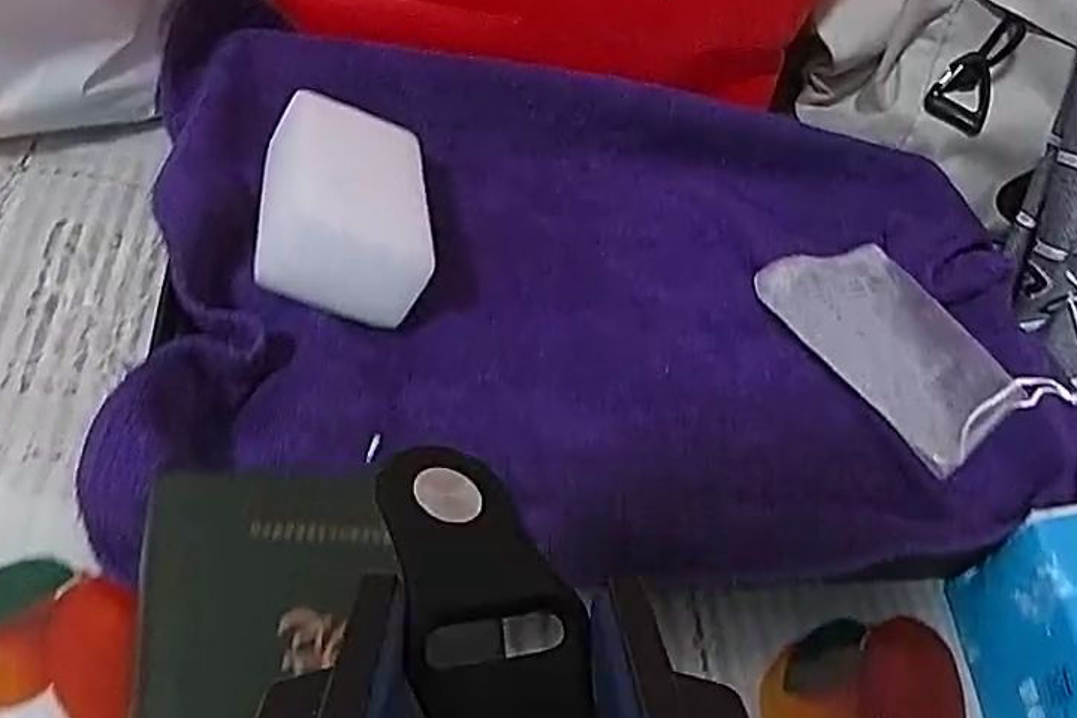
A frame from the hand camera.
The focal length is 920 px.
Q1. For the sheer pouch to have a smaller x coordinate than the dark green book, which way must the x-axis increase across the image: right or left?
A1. left

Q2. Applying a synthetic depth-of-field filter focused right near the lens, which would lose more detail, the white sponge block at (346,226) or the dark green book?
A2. the white sponge block

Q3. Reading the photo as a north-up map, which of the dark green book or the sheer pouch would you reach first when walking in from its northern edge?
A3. the sheer pouch

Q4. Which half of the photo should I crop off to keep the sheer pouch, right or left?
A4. left

